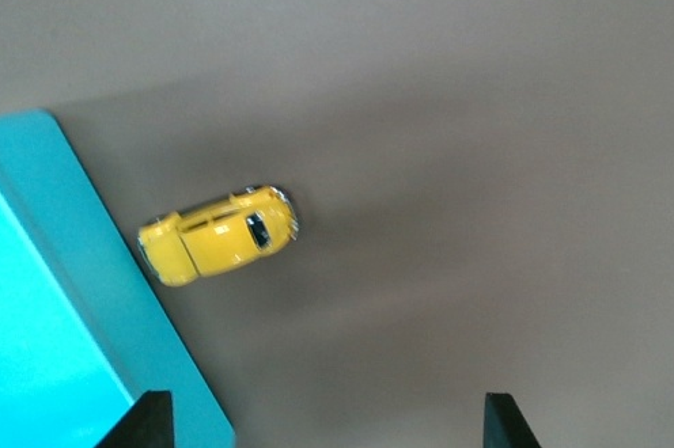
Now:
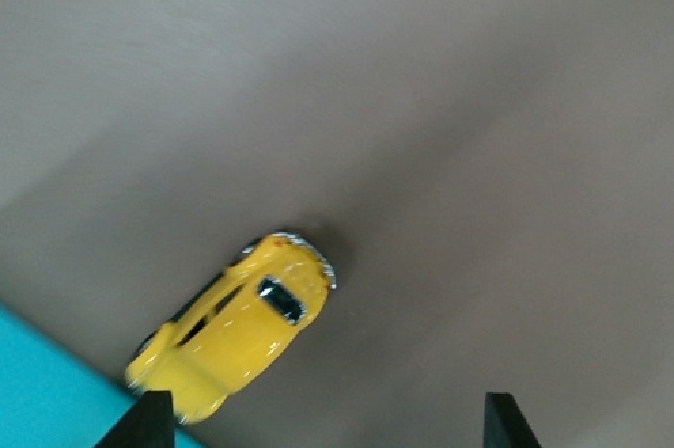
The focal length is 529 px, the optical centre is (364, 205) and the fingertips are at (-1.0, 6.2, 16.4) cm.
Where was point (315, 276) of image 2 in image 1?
[285, 226]
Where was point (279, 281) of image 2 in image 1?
[261, 219]
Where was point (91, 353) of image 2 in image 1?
[119, 213]
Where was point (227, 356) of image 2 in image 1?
[208, 252]
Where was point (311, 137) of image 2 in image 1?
[322, 137]
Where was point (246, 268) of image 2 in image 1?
[244, 201]
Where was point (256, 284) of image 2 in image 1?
[246, 214]
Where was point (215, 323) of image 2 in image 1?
[210, 228]
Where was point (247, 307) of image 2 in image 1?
[235, 227]
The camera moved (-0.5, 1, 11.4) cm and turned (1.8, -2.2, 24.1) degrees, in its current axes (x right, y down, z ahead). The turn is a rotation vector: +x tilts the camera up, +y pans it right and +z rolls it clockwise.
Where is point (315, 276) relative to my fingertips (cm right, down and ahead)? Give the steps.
Same point in image 1: (285, 226)
Lens distortion: small, but the shift is too small to rely on once the turn is undone
Depth by eye ≈ 24.9 cm
Right of the camera = (x - centre x) · depth / focal length = (315 - 364) · 24.9 / 529 = -2.3 cm
Down from the camera = (y - centre y) · depth / focal length = (276 - 205) · 24.9 / 529 = 3.3 cm
Offset = (right, down, depth) - fingertips = (-2.3, 3.3, 24.9) - (-1.0, 6.2, 16.4) = (-1.3, -2.9, 8.5) cm
Is that point where the fingertips would close? no
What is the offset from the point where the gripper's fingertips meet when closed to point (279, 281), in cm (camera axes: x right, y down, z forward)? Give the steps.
Same point in image 1: (261, 219)
Lens distortion: small
Corrected for the turn = (261, 219) rotated by (-1.8, 2.2, -24.1) degrees = (299, 272)
Parallax in x = 299 - 279 = 20 px
Pixels from centre = 299 - 364 = -65 px
Depth = (focal length · move right - pixels from centre · move ahead) / parallax = (529 · (-0.5) - (-65) · 11.4) / 20 = (-264.5 - (-741)) / 20 = 476.5 / 20 = 23.8 cm
Right of the camera = (x - centre x) · depth / focal length = (279 - 364) · 23.8 / 529 = -3.8 cm
Down from the camera = (y - centre y) · depth / focal length = (281 - 205) · 23.8 / 529 = 3.4 cm
Offset = (right, down, depth) - fingertips = (-3.8, 3.4, 23.8) - (-1.0, 6.2, 16.4) = (-2.8, -2.8, 7.4) cm
Is that point where the fingertips would close? no
